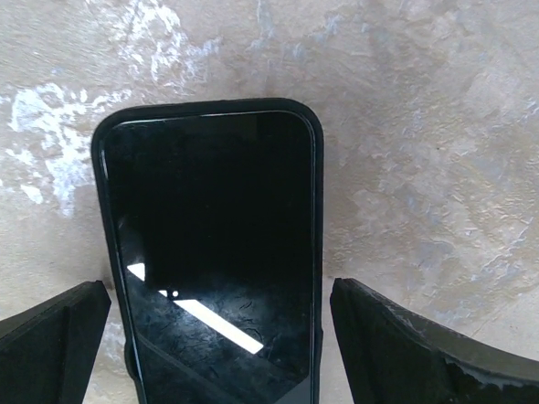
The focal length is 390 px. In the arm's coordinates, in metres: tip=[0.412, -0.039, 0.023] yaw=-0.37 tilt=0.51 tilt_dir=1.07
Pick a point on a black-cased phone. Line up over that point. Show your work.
Black-cased phone: at (213, 227)
Spot straight below the gripper: (220, 287)
Gap right in the image ≈ -0.002 m
Gap up in the image ≈ 0.024 m
Image right, in the arm's axes = (cos(yaw), sin(yaw)) = (cos(-0.37), sin(-0.37)) = (0.932, -0.362)
Image up, in the arm's axes = (-sin(yaw), cos(yaw)) = (0.362, 0.932)
Move = gap right × image right + gap up × image up = -0.002 × (0.932, -0.362) + 0.024 × (0.362, 0.932) = (0.007, 0.023) m
New position = tip + move = (0.412, -0.039) + (0.007, 0.023) = (0.419, -0.016) m
Length of the move = √(0.007² + 0.023²) = 0.024 m
Lined up before the move (within 0.02 m)? 0.024 ≥ 0.02, so no
